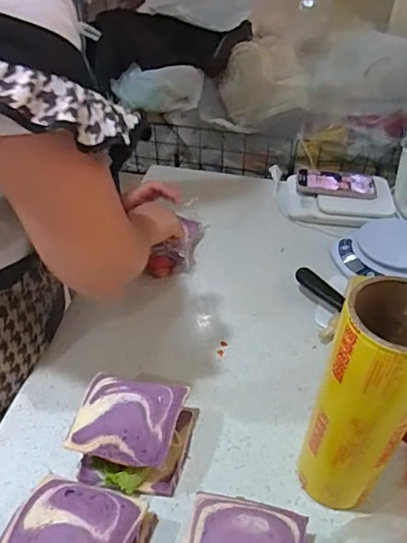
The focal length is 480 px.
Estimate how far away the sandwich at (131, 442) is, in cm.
55.4
